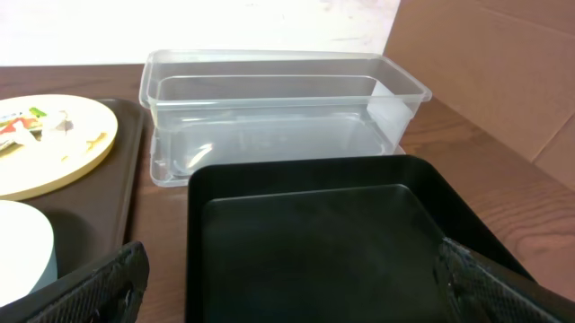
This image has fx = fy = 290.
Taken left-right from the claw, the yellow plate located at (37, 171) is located 26.0 cm to the left.
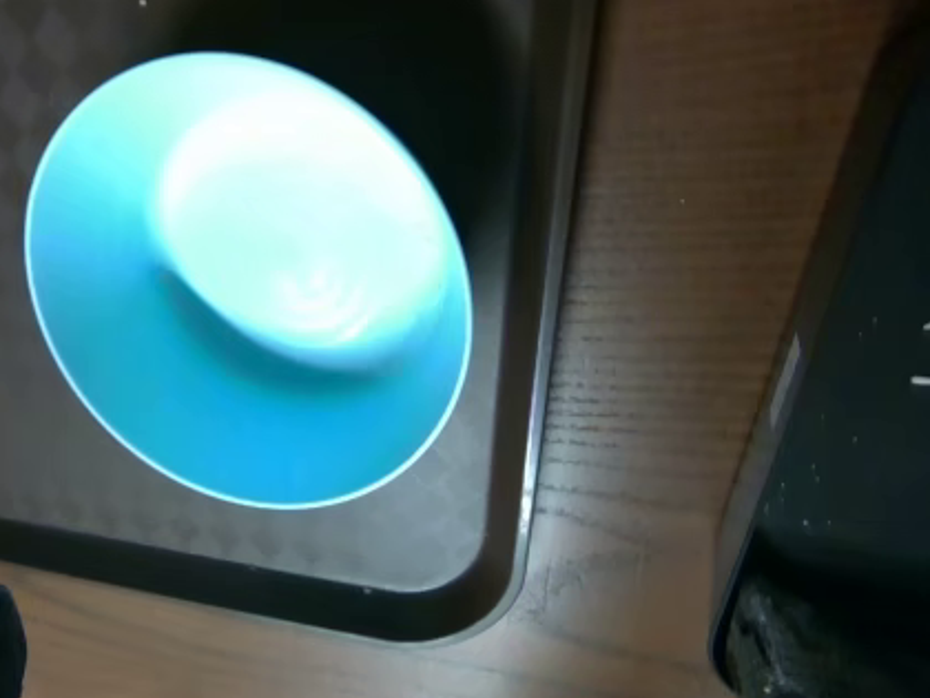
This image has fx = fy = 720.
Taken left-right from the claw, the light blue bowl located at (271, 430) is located 2.9 cm to the left.
